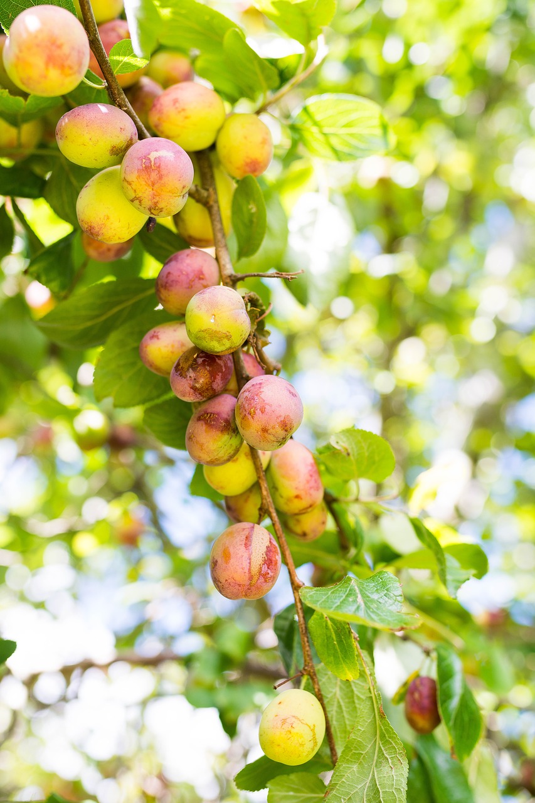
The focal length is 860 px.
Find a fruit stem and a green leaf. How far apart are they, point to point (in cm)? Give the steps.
Fruit stem: pixel (254, 453), depth ≈ 40.2 cm
Green leaf: pixel (97, 312), depth ≈ 47.9 cm
Offset in the image plane ≈ 11.6 cm
Depth offset = 47.9 − 40.2 = 7.7 cm
Straight-line distance = √(offset in the image plane² + depth offset²) = √(11.6² + 7.7²) = 13.9 cm
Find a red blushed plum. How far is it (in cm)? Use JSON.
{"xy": [96, 135], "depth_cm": 35.9}
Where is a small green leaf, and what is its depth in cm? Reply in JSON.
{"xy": [457, 702], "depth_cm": 47.8}
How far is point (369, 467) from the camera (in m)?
0.461
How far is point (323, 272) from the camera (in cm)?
57.9
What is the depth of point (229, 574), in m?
0.372
